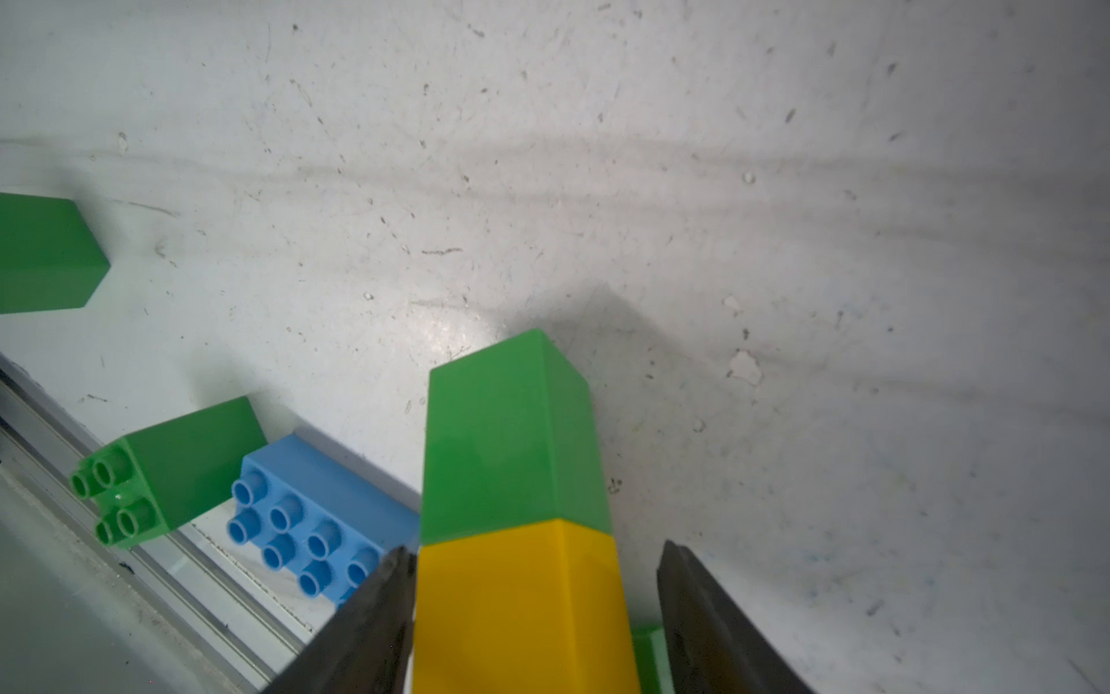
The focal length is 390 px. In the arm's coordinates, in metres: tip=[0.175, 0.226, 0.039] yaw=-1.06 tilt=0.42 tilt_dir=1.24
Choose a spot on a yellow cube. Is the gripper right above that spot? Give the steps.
Yellow cube: pixel (522, 617)
Spot straight below the gripper: (542, 569)
Gap right in the picture ≈ 0.005 m (measured parallel to the ground, though from here the point appears left of the landing spot)
Gap up in the picture ≈ 0.010 m (measured parallel to the ground, though from here the point appears below the landing spot)
Picture right, in the arm's axes = (cos(yaw), sin(yaw)) = (cos(-1.06), sin(-1.06)) = (0.489, -0.872)
Picture up, in the arm's axes = (-sin(yaw), cos(yaw)) = (0.872, 0.489)
Move = gap right × picture right + gap up × picture up = 0.005 × (0.489, -0.872) + 0.010 × (0.872, 0.489) = (0.011, 0.001) m
Target = tip + move = (0.175, 0.226) + (0.011, 0.001) = (0.186, 0.227) m
Length of the move = √(0.011² + 0.001²) = 0.011 m
Lined up (within 0.02 m)? 0.011 < 0.02, so yes
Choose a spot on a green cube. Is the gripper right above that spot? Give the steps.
Green cube: pixel (510, 454)
Spot straight below the gripper: (542, 569)
Gap right in the picture ≈ -0.003 m
Gap up in the picture ≈ 0.031 m
Picture right, in the arm's axes = (cos(yaw), sin(yaw)) = (cos(-1.06), sin(-1.06)) = (0.489, -0.872)
Picture up, in the arm's axes = (-sin(yaw), cos(yaw)) = (0.872, 0.489)
Move = gap right × picture right + gap up × picture up = -0.003 × (0.489, -0.872) + 0.031 × (0.872, 0.489) = (0.026, 0.018) m
Target = tip + move = (0.175, 0.226) + (0.026, 0.018) = (0.201, 0.244) m
Length of the move = √(0.026² + 0.018²) = 0.032 m
Lined up (within 0.02 m)? 0.032 ≥ 0.02, so no
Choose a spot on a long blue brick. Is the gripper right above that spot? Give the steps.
Long blue brick: pixel (325, 524)
Spot straight below the gripper: (542, 569)
Gap right in the picture ≈ -0.076 m
Gap up in the picture ≈ -0.008 m (measured parallel to the ground, though from here the point appears above the landing spot)
Picture right, in the arm's axes = (cos(yaw), sin(yaw)) = (cos(-1.06), sin(-1.06)) = (0.489, -0.872)
Picture up, in the arm's axes = (-sin(yaw), cos(yaw)) = (0.872, 0.489)
Move = gap right × picture right + gap up × picture up = -0.076 × (0.489, -0.872) + (-0.008) × (0.872, 0.489) = (-0.044, 0.062) m
Target = tip + move = (0.175, 0.226) + (-0.044, 0.062) = (0.131, 0.288) m
Length of the move = √((-0.044)² + 0.062²) = 0.076 m
Lined up (within 0.02 m)? 0.076 ≥ 0.02, so no
